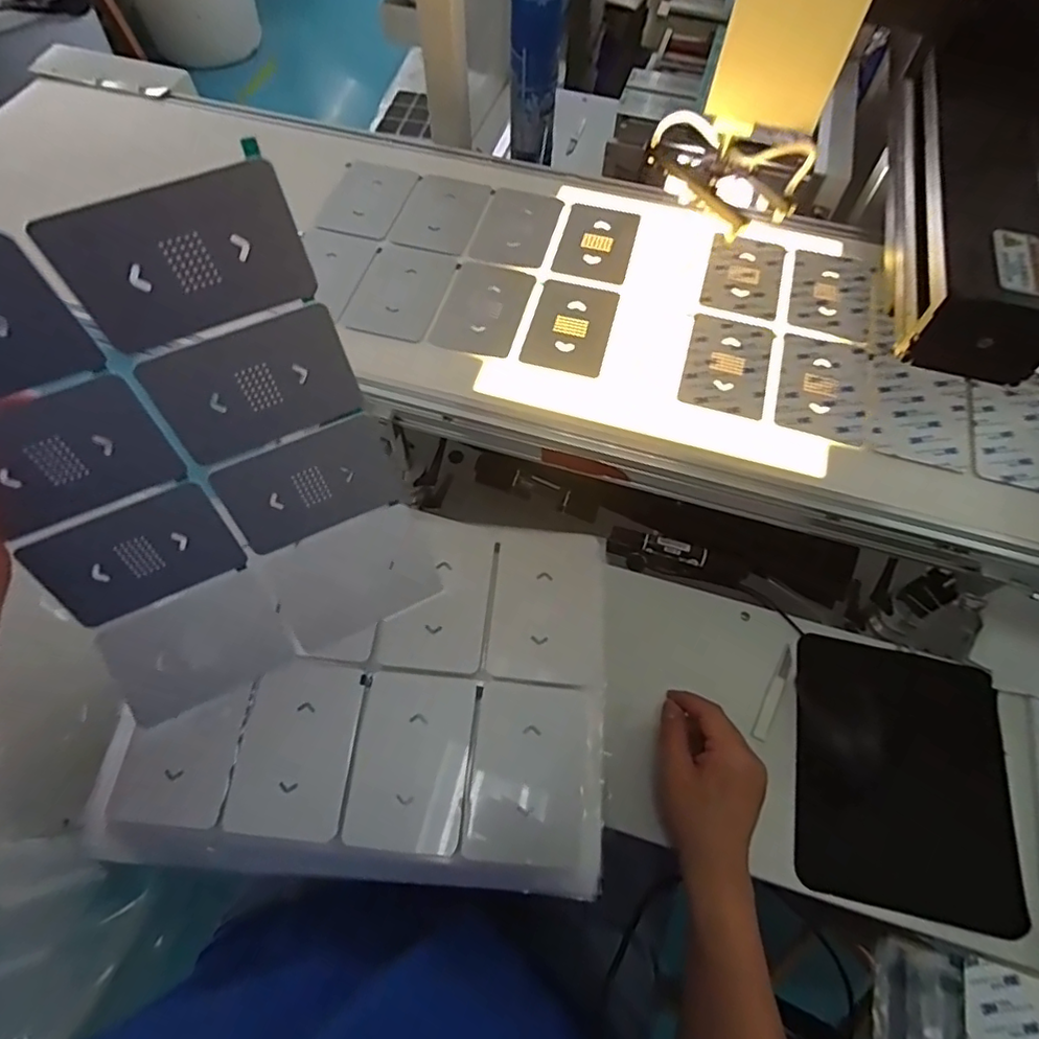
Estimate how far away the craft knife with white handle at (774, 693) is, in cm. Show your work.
Endpoints: (790, 648), (755, 740)
Actual span ≈ 9.0 cm
Apparent span = √((790 - 755)² + (740 - 648)²) = 98 px
Focal length ≈ 600 px
Distance = focal length × actual span / apparent span = 600 × 9.0 / 98 = 55.1 cm
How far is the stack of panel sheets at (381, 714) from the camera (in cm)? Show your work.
Endpoints: (101, 764), (603, 760)
Actual span ≈ 37.6 cm
Apparent span = √((603 - 101)² + (764 - 760)²) = 502 px
Distance = focal length × actual span / apparent span = 600 × 37.6 / 502 = 44.9 cm
